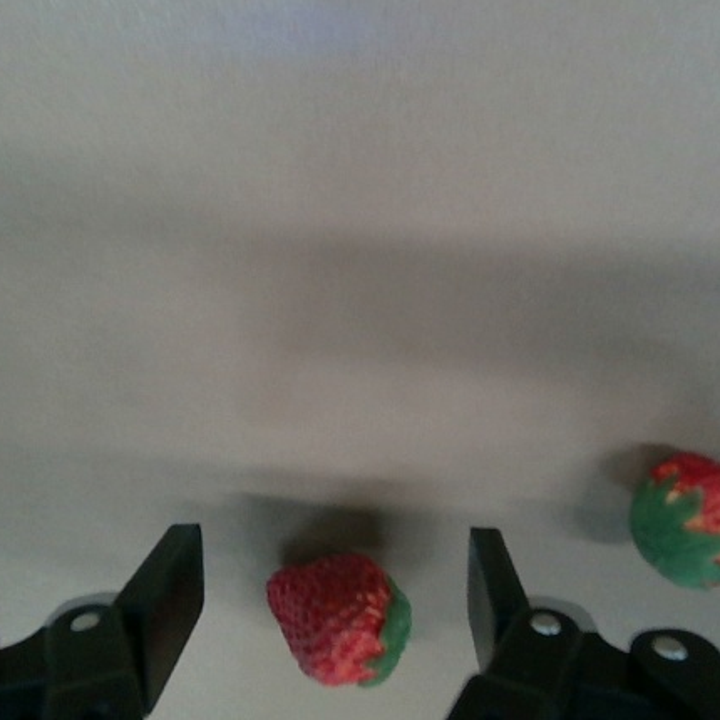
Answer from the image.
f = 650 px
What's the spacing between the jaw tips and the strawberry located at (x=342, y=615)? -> The fingertips are 0.6 in from the strawberry located at (x=342, y=615).
